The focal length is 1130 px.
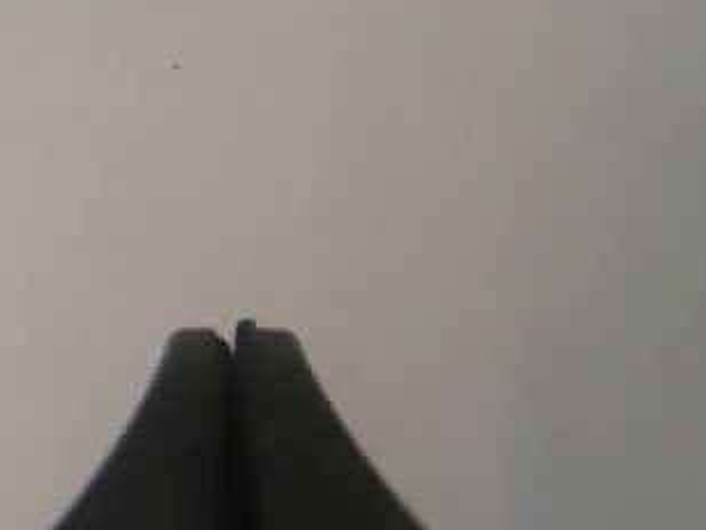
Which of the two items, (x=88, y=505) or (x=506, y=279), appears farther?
(x=506, y=279)

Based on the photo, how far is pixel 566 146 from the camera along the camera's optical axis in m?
0.297

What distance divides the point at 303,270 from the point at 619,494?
90 mm

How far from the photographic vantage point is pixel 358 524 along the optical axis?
0.084 metres

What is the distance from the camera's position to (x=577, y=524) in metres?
0.288

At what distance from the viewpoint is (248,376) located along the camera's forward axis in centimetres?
10.6

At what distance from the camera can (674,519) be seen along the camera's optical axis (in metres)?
0.289

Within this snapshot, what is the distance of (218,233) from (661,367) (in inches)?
4.42

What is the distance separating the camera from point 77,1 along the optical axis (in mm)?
296

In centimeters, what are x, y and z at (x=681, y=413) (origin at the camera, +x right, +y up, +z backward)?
(7.7, -3.4, -29.2)

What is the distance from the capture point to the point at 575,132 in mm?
297

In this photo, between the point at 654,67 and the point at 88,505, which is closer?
the point at 88,505

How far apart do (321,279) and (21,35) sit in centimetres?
10.4

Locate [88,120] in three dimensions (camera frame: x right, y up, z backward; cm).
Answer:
(-7.0, 3.8, -29.3)

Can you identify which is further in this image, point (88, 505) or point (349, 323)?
point (349, 323)

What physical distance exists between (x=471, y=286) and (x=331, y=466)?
0.204 metres

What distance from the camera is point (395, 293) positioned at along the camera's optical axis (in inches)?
11.46

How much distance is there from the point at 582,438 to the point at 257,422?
205 mm

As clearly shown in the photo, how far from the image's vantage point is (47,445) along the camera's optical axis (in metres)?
0.286

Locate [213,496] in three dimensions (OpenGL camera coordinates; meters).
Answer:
(-0.011, -0.017, -0.089)

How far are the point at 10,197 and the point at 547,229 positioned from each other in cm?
13.8
